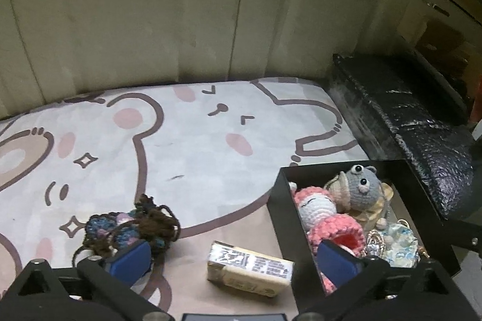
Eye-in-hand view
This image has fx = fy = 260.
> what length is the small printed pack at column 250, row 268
That's around 0.074 m.
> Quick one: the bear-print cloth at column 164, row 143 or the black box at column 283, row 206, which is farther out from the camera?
The bear-print cloth is deeper.
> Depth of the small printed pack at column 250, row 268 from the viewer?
I'd say 0.212 m.
